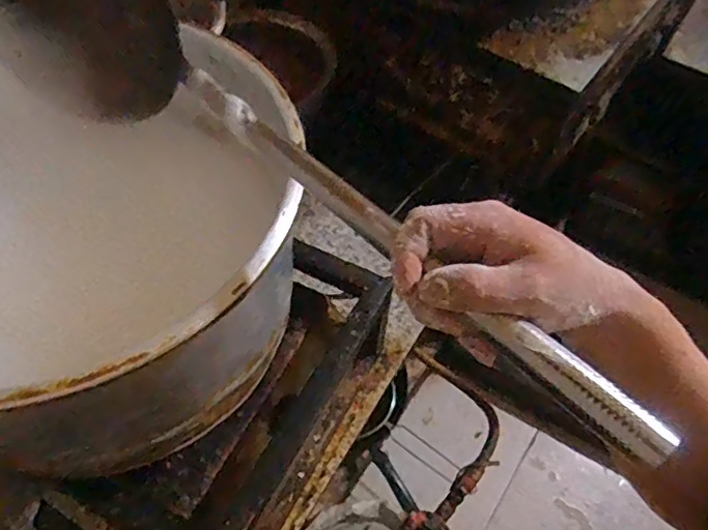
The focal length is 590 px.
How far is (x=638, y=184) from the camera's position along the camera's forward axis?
5.240ft

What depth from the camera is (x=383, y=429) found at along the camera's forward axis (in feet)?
4.373

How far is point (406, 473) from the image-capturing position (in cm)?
130.3

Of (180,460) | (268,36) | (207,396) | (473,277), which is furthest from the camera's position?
(268,36)

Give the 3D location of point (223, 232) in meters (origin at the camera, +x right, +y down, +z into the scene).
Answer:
(-0.160, -0.039, 0.717)

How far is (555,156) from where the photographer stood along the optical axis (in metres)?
1.049

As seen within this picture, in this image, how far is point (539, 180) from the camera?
44.86 inches

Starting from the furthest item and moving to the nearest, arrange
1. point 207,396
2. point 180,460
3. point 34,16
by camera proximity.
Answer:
point 180,460, point 207,396, point 34,16

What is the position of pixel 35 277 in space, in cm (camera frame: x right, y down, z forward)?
(-34.0, 1.5, 61.7)

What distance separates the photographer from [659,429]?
0.283 meters

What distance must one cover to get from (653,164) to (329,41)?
954 mm

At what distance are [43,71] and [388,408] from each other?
1085mm

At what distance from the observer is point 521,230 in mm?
310

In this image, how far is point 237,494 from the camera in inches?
23.88

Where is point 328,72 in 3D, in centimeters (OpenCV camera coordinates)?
(-4.6, -33.1, 103.1)

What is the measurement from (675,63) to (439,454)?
0.921m

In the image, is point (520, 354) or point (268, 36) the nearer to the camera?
point (520, 354)

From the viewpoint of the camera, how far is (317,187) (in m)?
0.356

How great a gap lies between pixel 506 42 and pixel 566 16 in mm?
123

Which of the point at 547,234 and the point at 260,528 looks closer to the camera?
the point at 547,234

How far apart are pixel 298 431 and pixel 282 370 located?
0.083 m

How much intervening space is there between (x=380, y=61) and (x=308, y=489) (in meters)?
0.673

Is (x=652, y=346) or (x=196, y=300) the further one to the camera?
(x=196, y=300)
